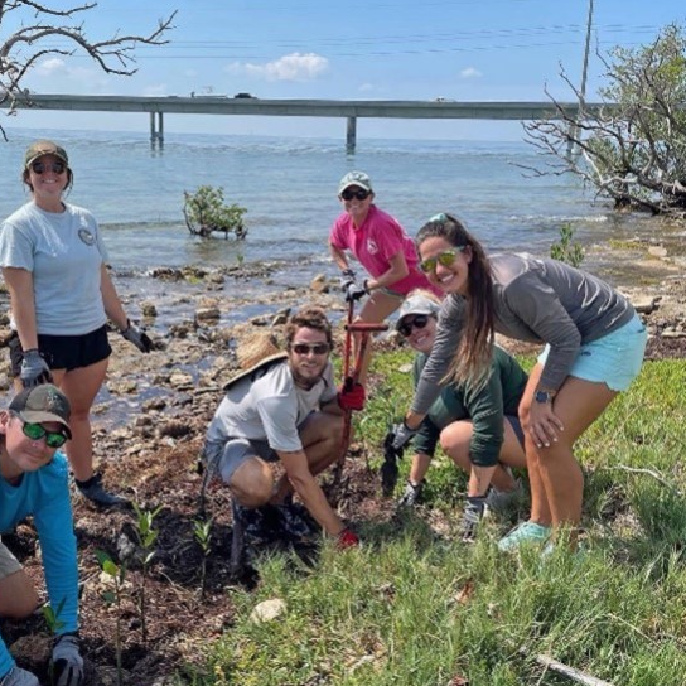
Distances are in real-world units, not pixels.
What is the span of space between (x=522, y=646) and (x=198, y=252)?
1510 centimetres

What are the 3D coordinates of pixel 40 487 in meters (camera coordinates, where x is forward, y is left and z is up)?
(3.38, 1.21, -0.58)

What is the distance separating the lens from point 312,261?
54.5ft

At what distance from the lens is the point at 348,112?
68.7 meters

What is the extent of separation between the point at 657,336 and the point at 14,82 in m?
8.31

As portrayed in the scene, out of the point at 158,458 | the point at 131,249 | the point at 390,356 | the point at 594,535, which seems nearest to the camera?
the point at 594,535

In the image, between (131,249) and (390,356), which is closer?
(390,356)

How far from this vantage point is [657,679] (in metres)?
2.86

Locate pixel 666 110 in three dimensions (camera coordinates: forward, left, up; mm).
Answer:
(20755, -7750, 5588)

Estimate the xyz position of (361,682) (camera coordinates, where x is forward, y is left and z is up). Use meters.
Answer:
(2.79, -0.06, -1.11)

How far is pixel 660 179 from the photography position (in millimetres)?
24179

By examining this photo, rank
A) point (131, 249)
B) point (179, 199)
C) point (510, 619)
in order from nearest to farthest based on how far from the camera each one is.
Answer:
point (510, 619), point (131, 249), point (179, 199)

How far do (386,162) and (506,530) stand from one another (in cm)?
6555

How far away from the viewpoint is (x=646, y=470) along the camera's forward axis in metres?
4.55

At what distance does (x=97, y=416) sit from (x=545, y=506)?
4.39 m

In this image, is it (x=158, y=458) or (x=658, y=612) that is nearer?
(x=658, y=612)

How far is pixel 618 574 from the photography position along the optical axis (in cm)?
337

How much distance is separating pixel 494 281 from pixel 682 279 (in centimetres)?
1134

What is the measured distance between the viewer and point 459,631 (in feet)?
9.71

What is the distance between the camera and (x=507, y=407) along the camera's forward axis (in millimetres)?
4836

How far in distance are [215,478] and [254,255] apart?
41.3 feet

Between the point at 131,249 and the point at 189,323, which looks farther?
the point at 131,249

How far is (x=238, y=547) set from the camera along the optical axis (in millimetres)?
4298
